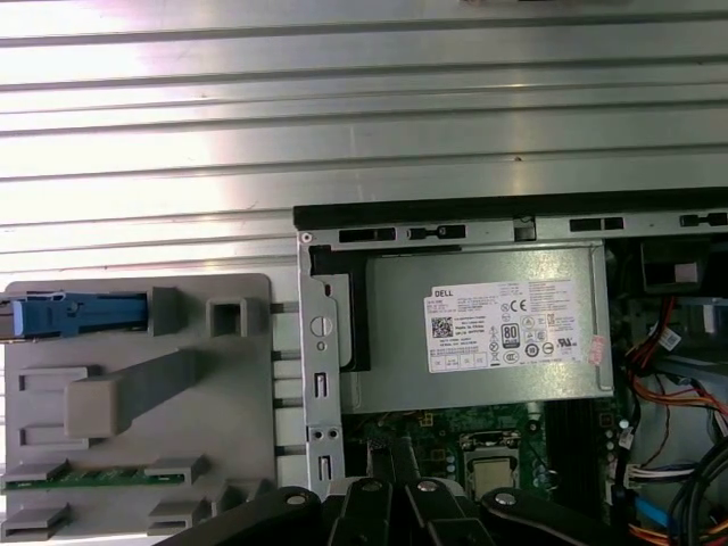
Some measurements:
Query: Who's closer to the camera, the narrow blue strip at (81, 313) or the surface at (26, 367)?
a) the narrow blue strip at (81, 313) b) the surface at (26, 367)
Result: a
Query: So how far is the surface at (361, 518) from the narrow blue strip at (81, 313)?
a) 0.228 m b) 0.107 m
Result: a
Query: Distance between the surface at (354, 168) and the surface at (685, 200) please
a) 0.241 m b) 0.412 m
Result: a
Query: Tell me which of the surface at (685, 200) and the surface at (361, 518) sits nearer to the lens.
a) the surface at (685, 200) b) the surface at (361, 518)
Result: b
